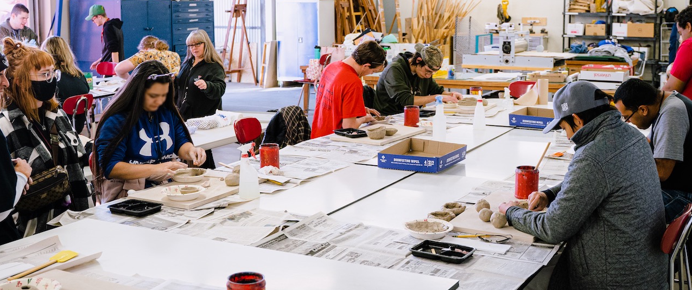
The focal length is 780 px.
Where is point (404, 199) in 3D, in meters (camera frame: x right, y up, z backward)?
(0.25, -0.24, -3.38)

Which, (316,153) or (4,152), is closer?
(4,152)

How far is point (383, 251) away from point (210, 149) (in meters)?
2.58

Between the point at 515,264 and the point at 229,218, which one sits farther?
the point at 229,218

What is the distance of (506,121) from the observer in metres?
5.73

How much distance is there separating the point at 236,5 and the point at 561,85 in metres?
7.32

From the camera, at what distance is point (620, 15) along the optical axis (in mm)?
13457

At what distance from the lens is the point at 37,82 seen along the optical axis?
11.6ft

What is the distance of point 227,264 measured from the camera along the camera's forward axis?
7.94 feet

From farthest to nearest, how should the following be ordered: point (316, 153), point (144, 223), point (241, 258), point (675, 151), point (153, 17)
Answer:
point (153, 17) > point (316, 153) > point (675, 151) > point (144, 223) > point (241, 258)

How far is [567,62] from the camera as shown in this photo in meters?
10.1

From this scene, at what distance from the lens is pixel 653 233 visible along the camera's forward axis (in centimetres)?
281

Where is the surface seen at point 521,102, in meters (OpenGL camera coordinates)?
(1.43, 0.34, -6.34)

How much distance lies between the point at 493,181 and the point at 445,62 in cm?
609

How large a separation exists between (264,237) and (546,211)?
990mm

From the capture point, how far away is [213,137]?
511cm

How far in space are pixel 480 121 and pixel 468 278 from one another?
3.06 metres

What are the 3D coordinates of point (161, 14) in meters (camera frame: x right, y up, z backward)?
(-2.67, 1.89, -11.31)

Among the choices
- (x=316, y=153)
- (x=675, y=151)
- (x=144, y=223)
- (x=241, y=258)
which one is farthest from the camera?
(x=316, y=153)

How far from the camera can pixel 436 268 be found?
8.11 feet

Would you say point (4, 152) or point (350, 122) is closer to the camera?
point (4, 152)

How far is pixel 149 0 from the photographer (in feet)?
36.3

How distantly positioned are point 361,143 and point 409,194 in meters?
1.23
